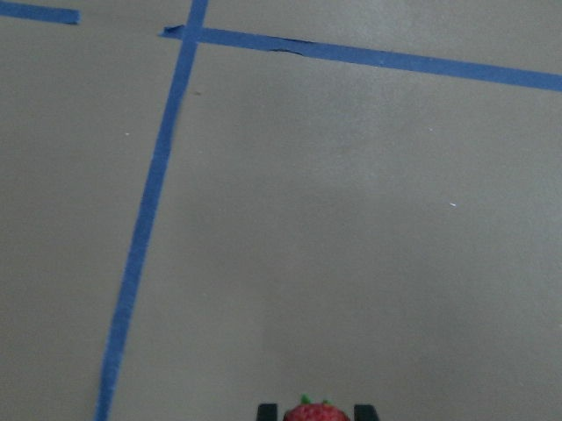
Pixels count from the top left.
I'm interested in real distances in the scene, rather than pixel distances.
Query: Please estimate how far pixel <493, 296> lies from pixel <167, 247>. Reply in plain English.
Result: The Euclidean distance from pixel <493, 296> to pixel <167, 247> measures 6.7 inches.
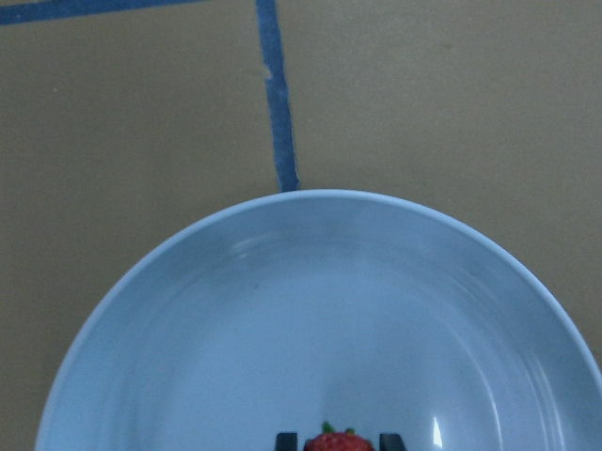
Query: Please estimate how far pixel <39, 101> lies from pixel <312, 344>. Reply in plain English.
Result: The Euclidean distance from pixel <39, 101> to pixel <312, 344> measures 6.3 inches.
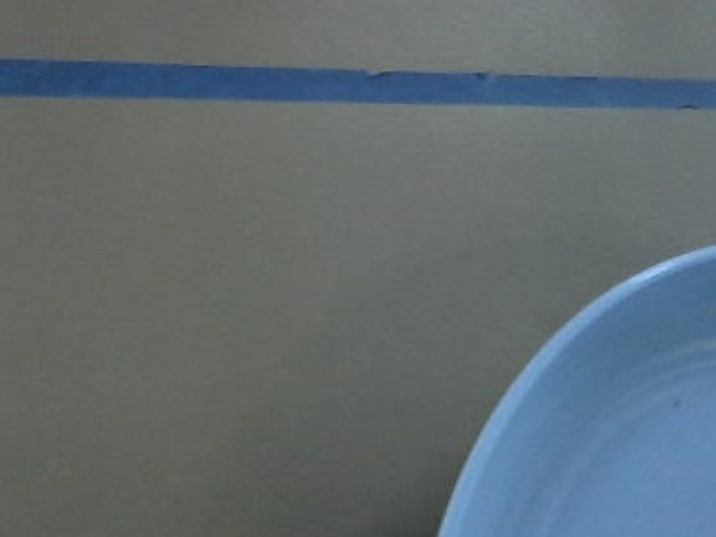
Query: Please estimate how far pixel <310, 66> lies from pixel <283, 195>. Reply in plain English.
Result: The Euclidean distance from pixel <310, 66> to pixel <283, 195> measures 1.5 inches.
